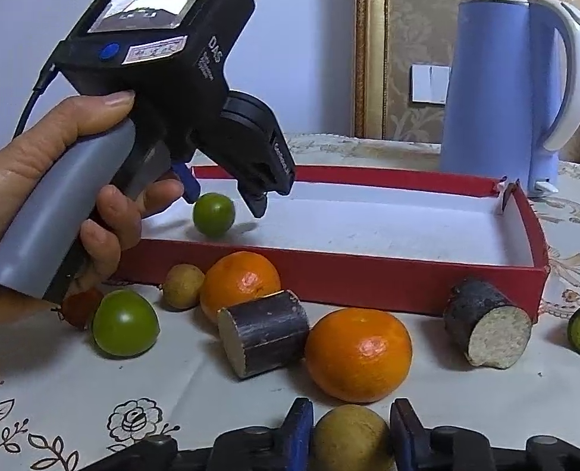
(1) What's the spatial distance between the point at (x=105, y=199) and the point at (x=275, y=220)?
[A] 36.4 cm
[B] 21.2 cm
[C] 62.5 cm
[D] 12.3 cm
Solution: B
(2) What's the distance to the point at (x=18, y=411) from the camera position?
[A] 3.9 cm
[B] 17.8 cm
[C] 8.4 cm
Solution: B
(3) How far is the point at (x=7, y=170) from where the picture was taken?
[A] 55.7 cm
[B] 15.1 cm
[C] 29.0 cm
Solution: B
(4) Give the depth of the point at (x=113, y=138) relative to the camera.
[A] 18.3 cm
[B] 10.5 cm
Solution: A
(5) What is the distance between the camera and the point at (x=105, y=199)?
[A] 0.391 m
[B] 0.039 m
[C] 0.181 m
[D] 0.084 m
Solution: C
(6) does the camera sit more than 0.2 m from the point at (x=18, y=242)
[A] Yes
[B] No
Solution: B
